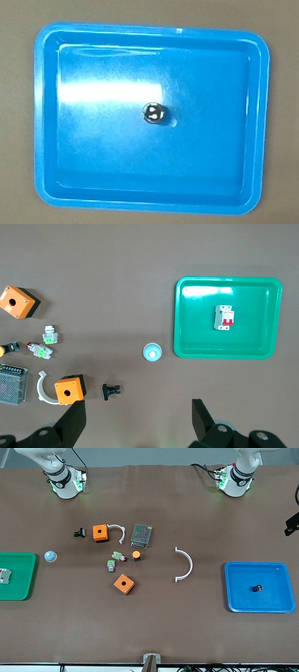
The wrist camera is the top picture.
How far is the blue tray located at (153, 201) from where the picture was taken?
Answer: Approx. 0.593 m.
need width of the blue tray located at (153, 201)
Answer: Approx. 0.335 m.
